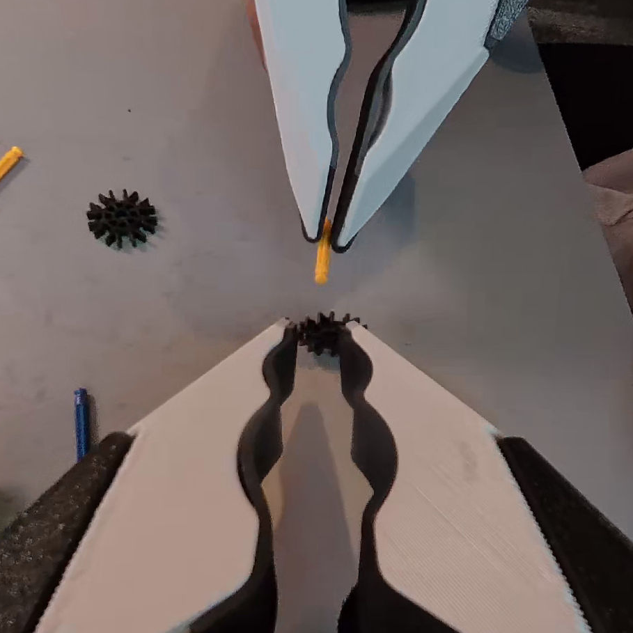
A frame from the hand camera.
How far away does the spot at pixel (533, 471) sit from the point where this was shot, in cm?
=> around 8.7 cm
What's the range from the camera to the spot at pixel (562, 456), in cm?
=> around 18.4 cm
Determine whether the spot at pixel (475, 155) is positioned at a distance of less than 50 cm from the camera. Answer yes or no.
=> yes
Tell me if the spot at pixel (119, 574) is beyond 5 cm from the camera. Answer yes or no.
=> yes
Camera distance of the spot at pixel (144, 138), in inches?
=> around 8.8 in
